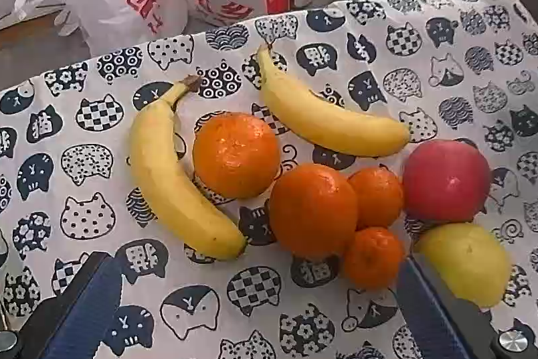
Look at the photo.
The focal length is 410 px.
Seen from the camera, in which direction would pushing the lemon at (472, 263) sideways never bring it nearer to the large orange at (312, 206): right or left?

Right

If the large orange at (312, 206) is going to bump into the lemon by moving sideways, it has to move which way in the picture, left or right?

Right

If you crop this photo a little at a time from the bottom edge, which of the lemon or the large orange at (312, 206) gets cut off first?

The lemon

